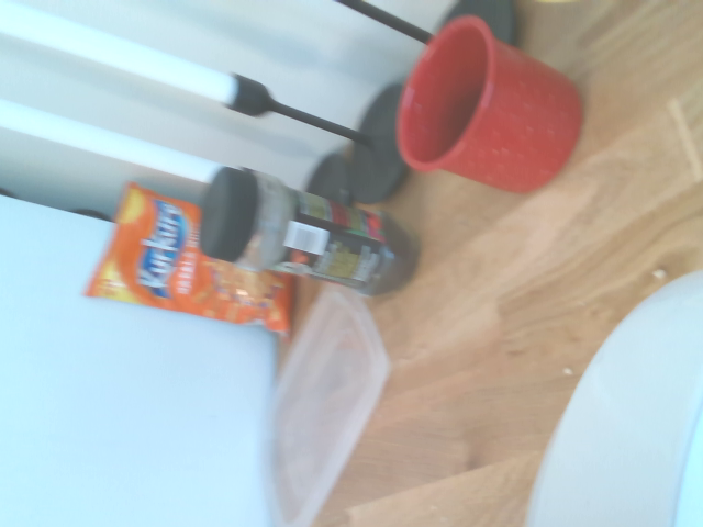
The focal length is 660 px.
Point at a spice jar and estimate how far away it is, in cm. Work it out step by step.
Location: (302, 233)
Edge pixels: (201, 204), (412, 272)
Span in the image = sqrt((412 - 201)**2 + (272 - 204)**2) = 222 px
Physical span ~ 16.5 cm
Depth = focal length * physical span / span in the image = 660 * 16.5 / 222 = 49.1 cm
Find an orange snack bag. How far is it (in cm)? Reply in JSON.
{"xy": [180, 275], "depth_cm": 67.6}
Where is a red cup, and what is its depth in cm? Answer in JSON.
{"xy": [494, 104], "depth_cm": 35.5}
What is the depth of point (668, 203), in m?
0.333
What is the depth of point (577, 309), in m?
0.368
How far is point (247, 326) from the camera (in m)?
0.728
